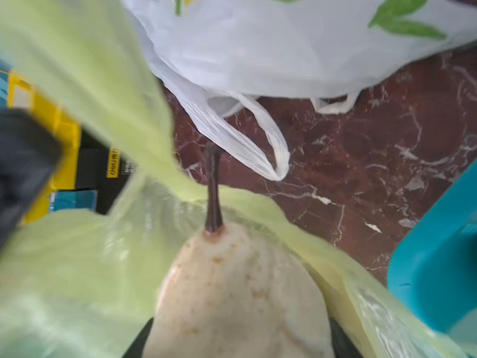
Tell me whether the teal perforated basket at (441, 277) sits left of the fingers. no
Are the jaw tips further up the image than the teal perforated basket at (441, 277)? no
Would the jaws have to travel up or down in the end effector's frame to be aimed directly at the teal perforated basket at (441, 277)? down
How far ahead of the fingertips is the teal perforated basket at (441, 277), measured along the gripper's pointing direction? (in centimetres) roughly 5.1 cm
